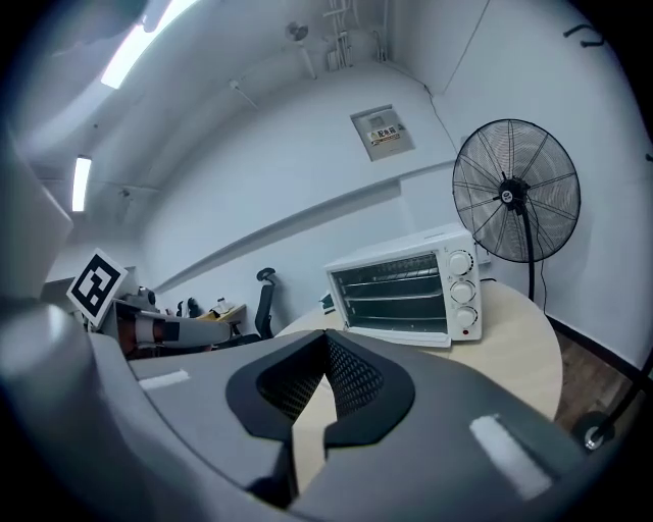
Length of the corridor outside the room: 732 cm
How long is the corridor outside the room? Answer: The corridor outside the room is 732 cm long.
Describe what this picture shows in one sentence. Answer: A wide-angle view from a gripper shows a white toaster oven on a round table, with a black fan to the right and office chairs in the background of a white-walled room.
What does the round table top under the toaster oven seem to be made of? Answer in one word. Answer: Wood
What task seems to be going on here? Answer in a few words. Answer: Possibly approaching a toaster oven
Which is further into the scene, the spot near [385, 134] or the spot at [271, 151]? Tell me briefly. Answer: The spot at [271, 151] is further away.
